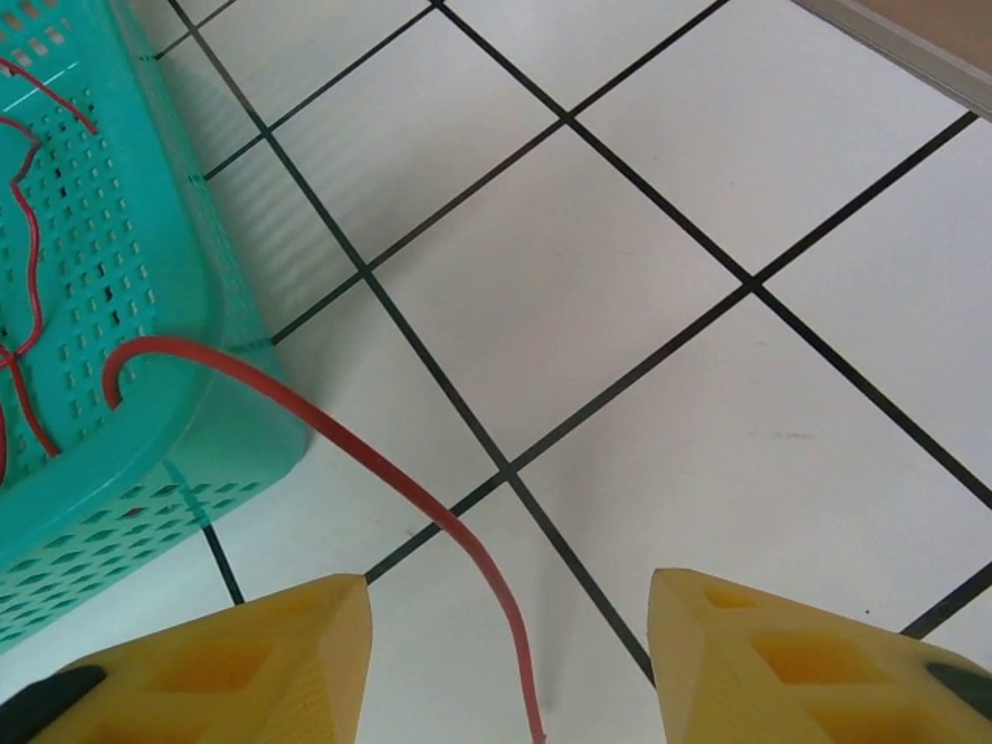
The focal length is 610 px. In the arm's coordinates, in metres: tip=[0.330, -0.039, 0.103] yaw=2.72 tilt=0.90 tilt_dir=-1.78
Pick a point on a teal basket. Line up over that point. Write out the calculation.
Teal basket: at (95, 194)
Where the gripper would land: (594, 620)
Offset right in the picture ≈ -0.222 m
Offset up in the picture ≈ 0.194 m
Picture right, in the arm's axes = (cos(yaw), sin(yaw)) = (cos(2.72), sin(2.72)) = (-0.912, 0.409)
Picture up, in the arm's axes = (-sin(yaw), cos(yaw)) = (-0.409, -0.912)
Move = offset right * picture right + offset up * picture up = -0.222 * (-0.912, 0.409) + 0.194 * (-0.409, -0.912) = (0.123, -0.268) m
New position = tip + move = (0.330, -0.039) + (0.123, -0.268) = (0.453, -0.307) m
Distance to move = sqrt(0.123^2 + (-0.268)^2) = 0.295 m
Already lined up (within 0.02 m)? 0.295 >= 0.02, so no
